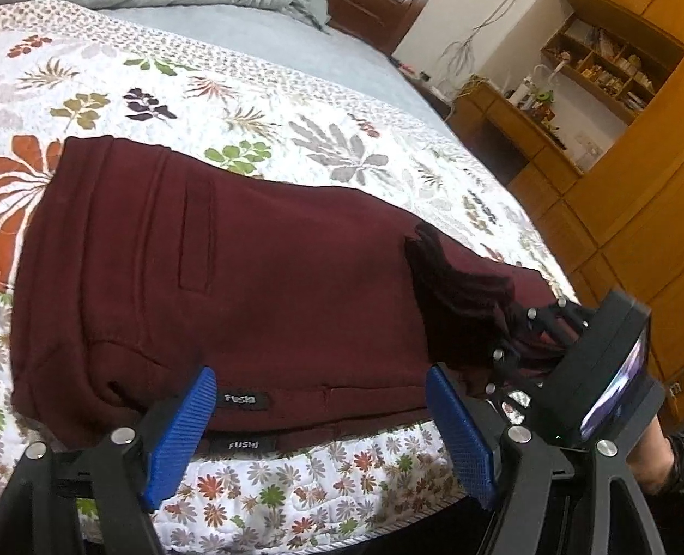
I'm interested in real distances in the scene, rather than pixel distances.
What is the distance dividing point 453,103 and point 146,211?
8.220ft

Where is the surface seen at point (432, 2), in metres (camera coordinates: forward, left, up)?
(1.501, -0.595, 1.692)

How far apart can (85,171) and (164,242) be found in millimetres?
81

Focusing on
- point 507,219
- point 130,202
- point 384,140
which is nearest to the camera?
point 130,202

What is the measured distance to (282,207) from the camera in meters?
0.25

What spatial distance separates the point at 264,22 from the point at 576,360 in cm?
114.8

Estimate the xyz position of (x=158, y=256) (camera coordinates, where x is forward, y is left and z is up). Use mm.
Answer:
(160, 98, 11)

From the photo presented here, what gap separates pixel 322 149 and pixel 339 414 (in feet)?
1.12

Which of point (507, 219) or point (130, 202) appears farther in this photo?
point (507, 219)

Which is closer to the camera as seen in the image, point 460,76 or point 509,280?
point 509,280

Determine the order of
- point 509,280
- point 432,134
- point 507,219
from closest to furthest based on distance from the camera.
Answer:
point 509,280
point 507,219
point 432,134

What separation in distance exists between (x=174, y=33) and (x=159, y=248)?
2.015 ft

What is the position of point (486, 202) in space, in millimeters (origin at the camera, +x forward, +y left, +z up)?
(637, -300, 154)

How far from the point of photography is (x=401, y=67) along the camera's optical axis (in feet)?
5.53

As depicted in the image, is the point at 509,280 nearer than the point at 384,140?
Yes

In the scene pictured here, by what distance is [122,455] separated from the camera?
56 mm

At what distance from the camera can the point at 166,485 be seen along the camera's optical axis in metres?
0.06

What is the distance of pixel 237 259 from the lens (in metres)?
0.20

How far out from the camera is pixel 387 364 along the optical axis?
0.23m

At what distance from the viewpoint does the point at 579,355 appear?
152 millimetres

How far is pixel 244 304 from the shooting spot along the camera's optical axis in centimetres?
18.7

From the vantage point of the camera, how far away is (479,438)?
2.84 inches
